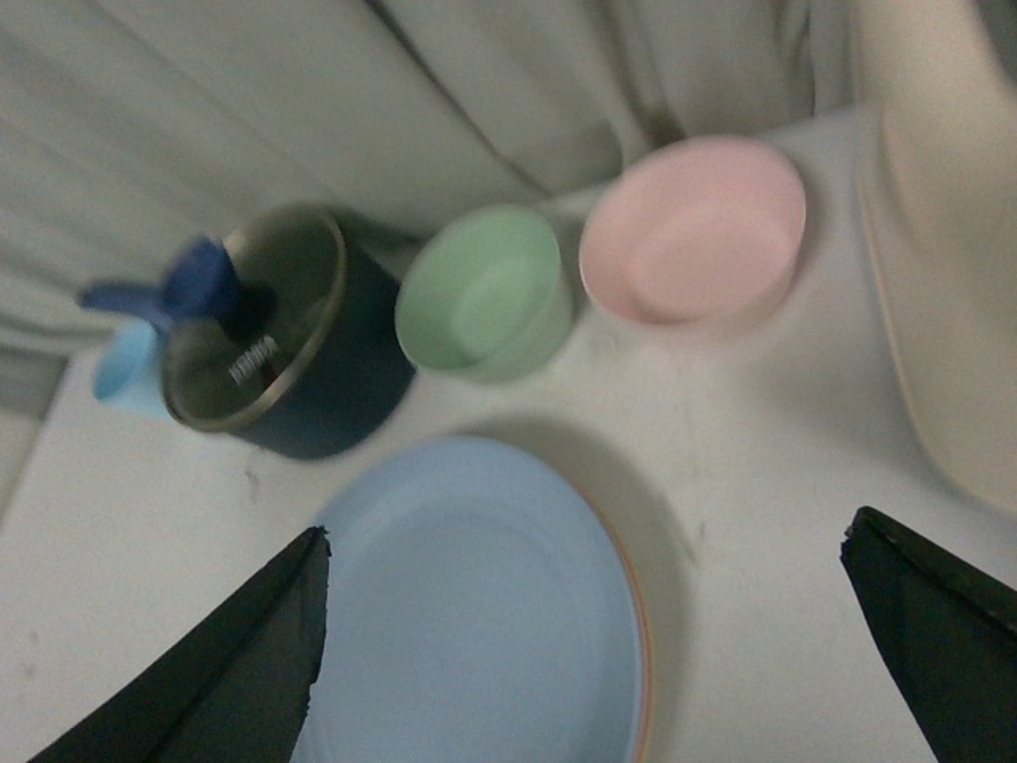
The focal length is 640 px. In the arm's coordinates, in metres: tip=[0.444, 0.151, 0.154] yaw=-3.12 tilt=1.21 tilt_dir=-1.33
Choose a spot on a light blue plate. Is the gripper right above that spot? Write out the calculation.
Light blue plate: pixel (482, 642)
Going straight down, the gripper lands at: (794, 722)
Gap right in the picture ≈ -0.144 m
Gap up in the picture ≈ 0.045 m
Picture right, in the arm's axes = (cos(yaw), sin(yaw)) = (cos(-3.12), sin(-3.12)) = (-1.000, -0.022)
Picture up, in the arm's axes = (-sin(yaw), cos(yaw)) = (0.022, -1.000)
Move = gap right * picture right + gap up * picture up = -0.144 * (-1.000, -0.022) + 0.045 * (0.022, -1.000) = (0.145, -0.042) m
Goal = tip + move = (0.444, 0.151) + (0.145, -0.042) = (0.589, 0.109) m
Length of the move = sqrt(0.145^2 + (-0.042)^2) = 0.151 m
Lined up (within 0.02 m)? 0.151 >= 0.02, so no
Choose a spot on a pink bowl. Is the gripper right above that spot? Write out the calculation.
Pink bowl: pixel (690, 242)
Going straight down, the gripper lands at: (794, 722)
Gap right in the picture ≈ 0.006 m (measured parallel to the ground, though from here the point appears left of the landing spot)
Gap up in the picture ≈ 0.247 m
Picture right, in the arm's axes = (cos(yaw), sin(yaw)) = (cos(-3.12), sin(-3.12)) = (-1.000, -0.022)
Picture up, in the arm's axes = (-sin(yaw), cos(yaw)) = (0.022, -1.000)
Move = gap right * picture right + gap up * picture up = 0.006 * (-1.000, -0.022) + 0.247 * (0.022, -1.000) = (-0.001, -0.247) m
Goal = tip + move = (0.444, 0.151) + (-0.001, -0.247) = (0.443, -0.096) m
Length of the move = sqrt((-0.001)^2 + (-0.247)^2) = 0.247 m
Lined up (within 0.02 m)? 0.247 >= 0.02, so no
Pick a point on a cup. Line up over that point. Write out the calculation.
Cup: pixel (485, 298)
Going straight down, the gripper lands at: (794, 722)
Gap right in the picture ≈ -0.131 m
Gap up in the picture ≈ 0.262 m
Picture right, in the arm's axes = (cos(yaw), sin(yaw)) = (cos(-3.12), sin(-3.12)) = (-1.000, -0.022)
Picture up, in the arm's axes = (-sin(yaw), cos(yaw)) = (0.022, -1.000)
Move = gap right * picture right + gap up * picture up = -0.131 * (-1.000, -0.022) + 0.262 * (0.022, -1.000) = (0.137, -0.259) m
Goal = tip + move = (0.444, 0.151) + (0.137, -0.259) = (0.581, -0.108) m
Length of the move = sqrt(0.137^2 + (-0.259)^2) = 0.293 m
Lined up before moving (within 0.02 m)? 0.293 >= 0.02, so no
